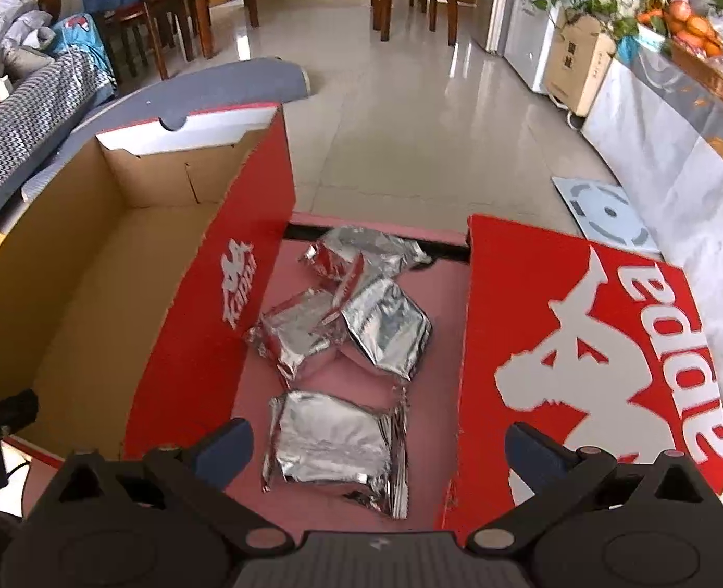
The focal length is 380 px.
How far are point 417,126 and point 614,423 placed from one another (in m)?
1.021

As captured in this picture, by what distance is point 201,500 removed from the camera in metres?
0.063

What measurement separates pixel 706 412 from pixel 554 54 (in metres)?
1.382

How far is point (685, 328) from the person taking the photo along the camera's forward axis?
0.816ft

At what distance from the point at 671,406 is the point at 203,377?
0.321m

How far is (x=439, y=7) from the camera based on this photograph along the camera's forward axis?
2244mm

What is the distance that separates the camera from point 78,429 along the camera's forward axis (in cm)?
24.5

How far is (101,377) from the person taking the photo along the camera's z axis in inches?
10.86

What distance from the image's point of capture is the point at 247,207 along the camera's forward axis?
0.267 metres

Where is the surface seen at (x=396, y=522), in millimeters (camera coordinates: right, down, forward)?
(21, 141, 210)

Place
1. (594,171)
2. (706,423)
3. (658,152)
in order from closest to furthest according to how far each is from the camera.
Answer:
(706,423) → (658,152) → (594,171)

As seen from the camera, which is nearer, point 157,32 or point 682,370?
point 682,370

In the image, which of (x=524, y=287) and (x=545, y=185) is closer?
(x=524, y=287)

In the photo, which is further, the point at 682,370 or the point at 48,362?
the point at 48,362

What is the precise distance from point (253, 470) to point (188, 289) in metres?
0.127

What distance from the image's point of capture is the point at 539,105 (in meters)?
1.234

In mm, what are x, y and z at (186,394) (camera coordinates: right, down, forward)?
(-96, 52, 190)

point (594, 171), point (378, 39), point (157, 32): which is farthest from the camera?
point (378, 39)

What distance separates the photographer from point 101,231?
37.2cm

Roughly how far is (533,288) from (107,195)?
1.486 ft

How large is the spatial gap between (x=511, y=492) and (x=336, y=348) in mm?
151

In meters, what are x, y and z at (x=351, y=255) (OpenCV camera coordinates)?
(-0.008, -0.030, 0.307)

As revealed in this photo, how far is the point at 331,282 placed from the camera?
12.46 inches
